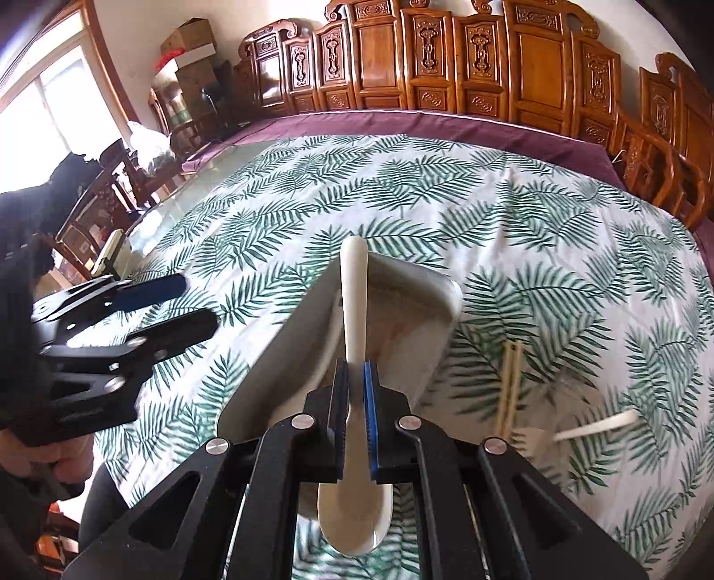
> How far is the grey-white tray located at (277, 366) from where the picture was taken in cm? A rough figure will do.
22 cm
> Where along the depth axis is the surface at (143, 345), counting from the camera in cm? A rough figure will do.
10 cm
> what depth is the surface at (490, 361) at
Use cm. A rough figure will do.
22 cm
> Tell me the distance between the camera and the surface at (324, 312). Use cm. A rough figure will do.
26 cm
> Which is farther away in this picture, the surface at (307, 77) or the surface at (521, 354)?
The surface at (307, 77)
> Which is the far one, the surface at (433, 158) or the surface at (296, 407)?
The surface at (433, 158)
